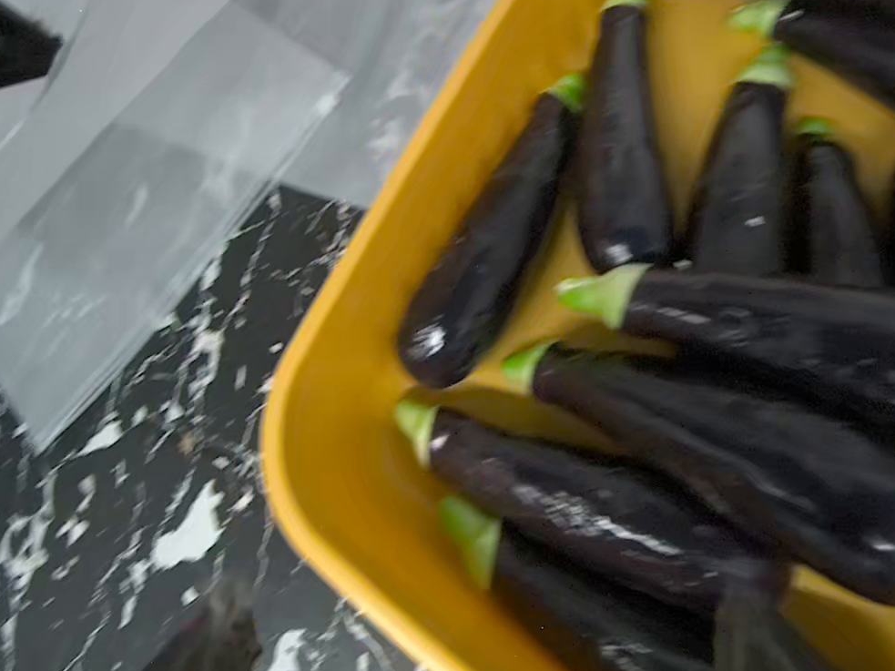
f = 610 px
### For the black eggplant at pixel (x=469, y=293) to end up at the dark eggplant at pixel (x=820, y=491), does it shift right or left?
right

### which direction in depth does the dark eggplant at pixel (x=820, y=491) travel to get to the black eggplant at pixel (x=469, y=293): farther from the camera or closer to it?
farther

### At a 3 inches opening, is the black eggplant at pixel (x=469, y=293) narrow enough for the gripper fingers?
yes

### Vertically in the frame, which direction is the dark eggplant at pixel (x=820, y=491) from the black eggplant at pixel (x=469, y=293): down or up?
down

